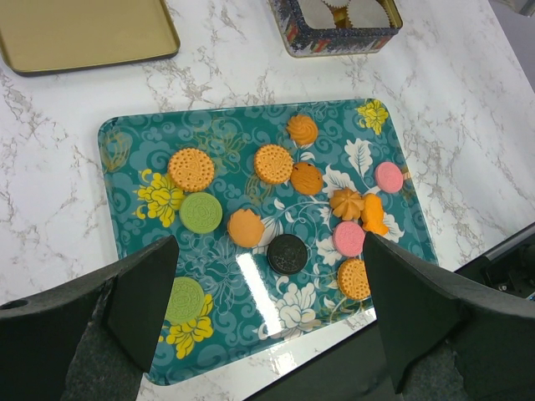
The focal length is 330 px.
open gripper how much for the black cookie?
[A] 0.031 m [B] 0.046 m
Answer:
[B] 0.046 m
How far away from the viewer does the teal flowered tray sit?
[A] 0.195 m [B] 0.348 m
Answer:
[B] 0.348 m
